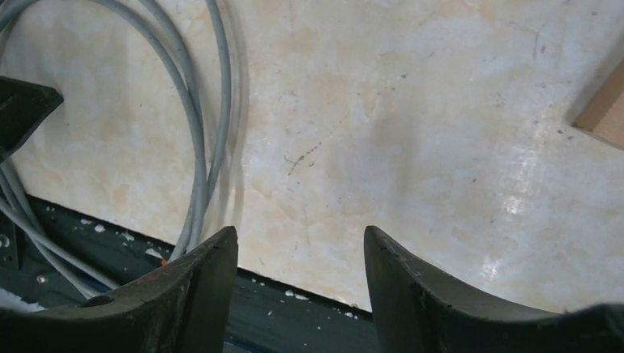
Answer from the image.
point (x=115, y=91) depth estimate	270 mm.
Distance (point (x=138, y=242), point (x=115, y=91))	125 mm.
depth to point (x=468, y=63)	189 mm.
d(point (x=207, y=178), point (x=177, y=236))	64 mm.
